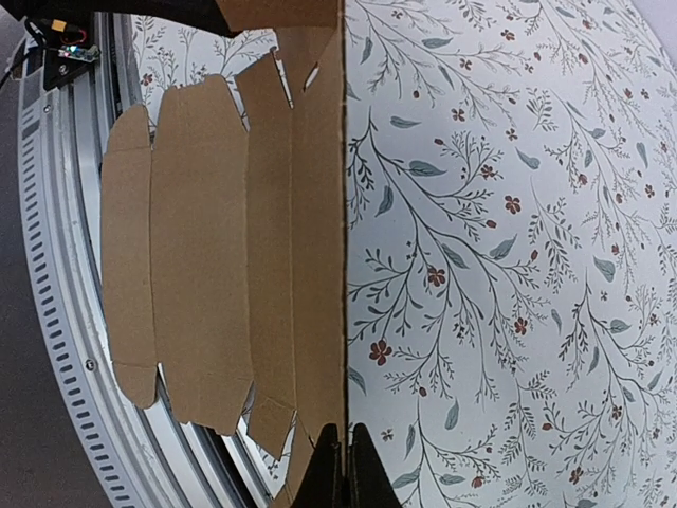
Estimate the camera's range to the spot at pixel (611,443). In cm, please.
about 26.3 centimeters
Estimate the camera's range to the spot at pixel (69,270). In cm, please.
about 26.5 centimeters
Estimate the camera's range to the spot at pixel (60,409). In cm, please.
about 24.8 centimeters
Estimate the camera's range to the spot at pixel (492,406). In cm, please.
about 26.6 centimeters
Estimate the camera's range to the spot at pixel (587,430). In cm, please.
about 26.4 centimeters
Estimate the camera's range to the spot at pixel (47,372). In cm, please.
about 25.2 centimeters
